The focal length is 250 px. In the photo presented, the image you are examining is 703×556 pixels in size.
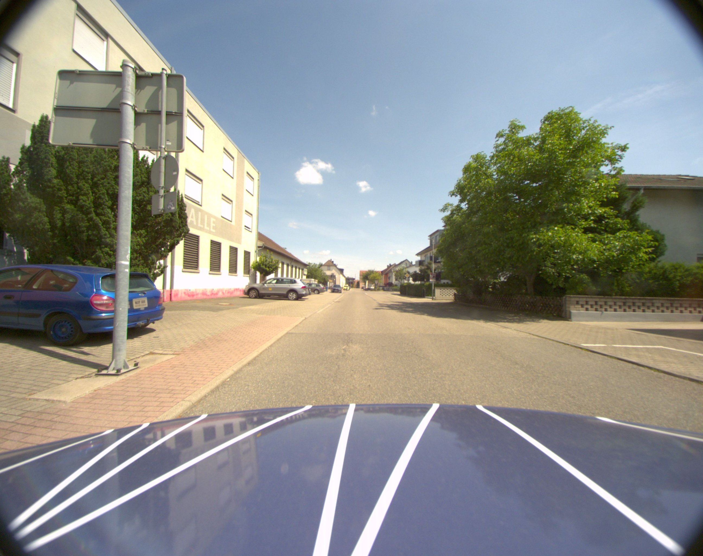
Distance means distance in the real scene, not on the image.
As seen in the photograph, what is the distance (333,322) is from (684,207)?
63.0ft

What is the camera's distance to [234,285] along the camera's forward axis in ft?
62.2

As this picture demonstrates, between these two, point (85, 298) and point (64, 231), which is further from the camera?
point (64, 231)

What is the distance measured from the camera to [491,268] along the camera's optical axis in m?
12.3

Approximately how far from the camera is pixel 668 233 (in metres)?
12.9

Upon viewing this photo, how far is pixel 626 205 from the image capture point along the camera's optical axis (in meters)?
12.8

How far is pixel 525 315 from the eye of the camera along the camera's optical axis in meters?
12.1

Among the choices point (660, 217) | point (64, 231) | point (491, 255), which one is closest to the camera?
point (64, 231)

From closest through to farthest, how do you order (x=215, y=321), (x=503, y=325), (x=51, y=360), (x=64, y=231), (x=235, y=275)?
(x=51, y=360), (x=64, y=231), (x=215, y=321), (x=503, y=325), (x=235, y=275)

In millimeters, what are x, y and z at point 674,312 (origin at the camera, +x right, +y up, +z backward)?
(12754, -1247, -9789)

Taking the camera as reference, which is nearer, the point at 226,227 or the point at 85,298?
the point at 85,298

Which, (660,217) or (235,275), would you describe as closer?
(660,217)

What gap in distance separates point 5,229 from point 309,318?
823 centimetres

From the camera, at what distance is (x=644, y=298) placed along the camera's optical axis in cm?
997

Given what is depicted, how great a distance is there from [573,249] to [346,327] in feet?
29.3

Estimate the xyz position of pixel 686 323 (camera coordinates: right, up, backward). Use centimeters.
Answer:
(1304, -165, -964)

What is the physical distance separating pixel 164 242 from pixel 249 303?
7.16 metres

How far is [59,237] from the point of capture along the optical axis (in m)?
6.15

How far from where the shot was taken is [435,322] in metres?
9.92

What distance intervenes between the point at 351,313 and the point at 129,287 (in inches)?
340

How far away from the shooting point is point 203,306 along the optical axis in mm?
12041

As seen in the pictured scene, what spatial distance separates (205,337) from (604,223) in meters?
17.8

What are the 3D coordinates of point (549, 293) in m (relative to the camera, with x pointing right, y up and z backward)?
(10.51, -0.70, -13.16)
